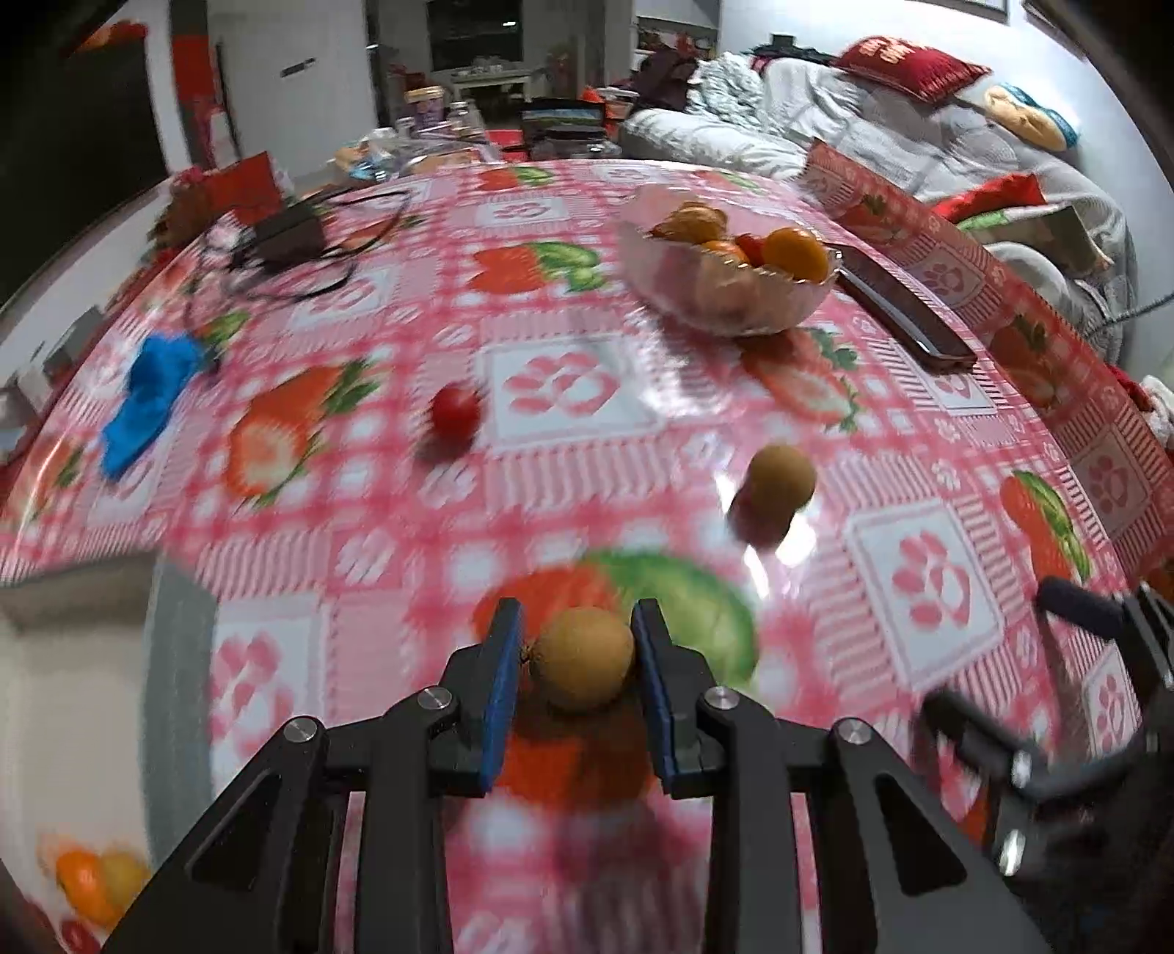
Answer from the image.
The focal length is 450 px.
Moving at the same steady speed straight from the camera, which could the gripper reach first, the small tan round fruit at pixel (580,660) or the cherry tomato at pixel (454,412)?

The small tan round fruit

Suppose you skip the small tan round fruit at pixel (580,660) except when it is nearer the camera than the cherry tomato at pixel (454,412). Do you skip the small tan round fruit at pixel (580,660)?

No

